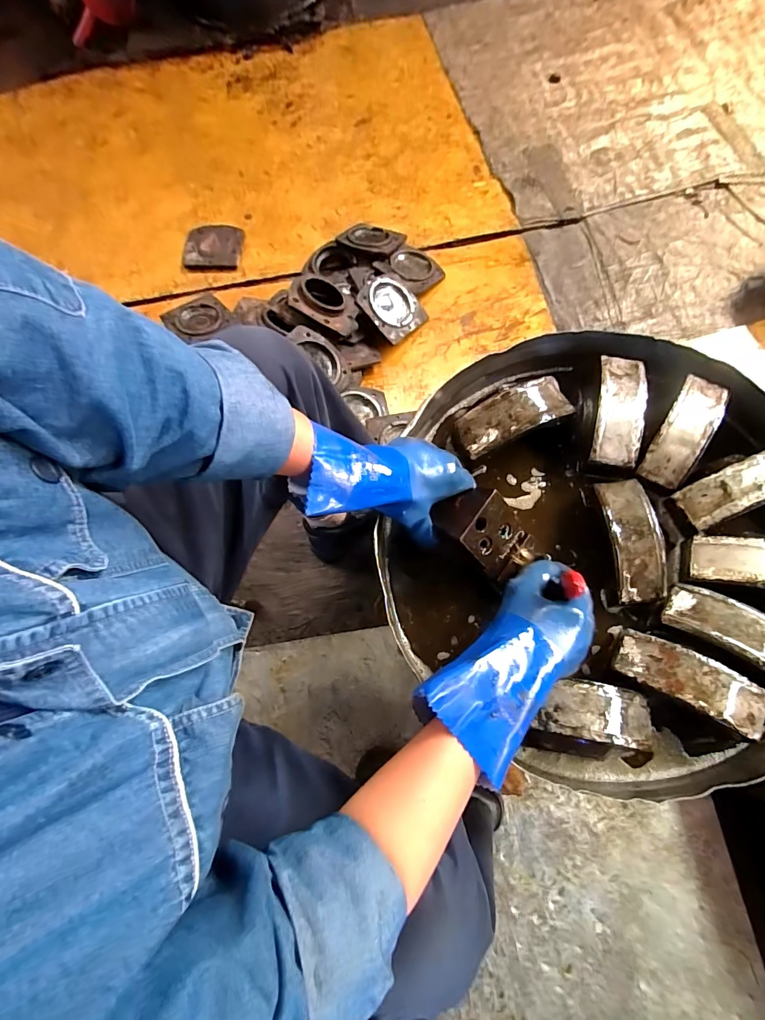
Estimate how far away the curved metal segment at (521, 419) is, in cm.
55.4
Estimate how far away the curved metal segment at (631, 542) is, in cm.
51.5
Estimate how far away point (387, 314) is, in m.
1.073
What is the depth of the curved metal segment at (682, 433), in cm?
54.7
